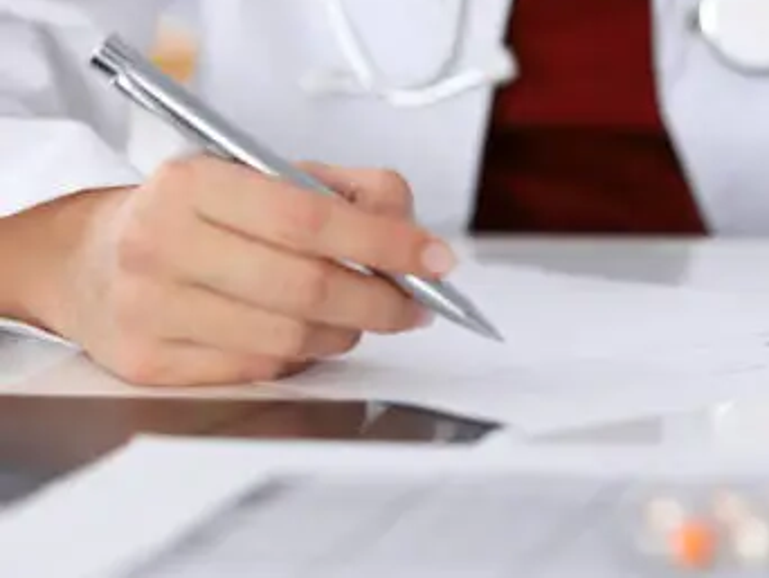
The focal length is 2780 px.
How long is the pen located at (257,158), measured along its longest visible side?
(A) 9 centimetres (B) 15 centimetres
B
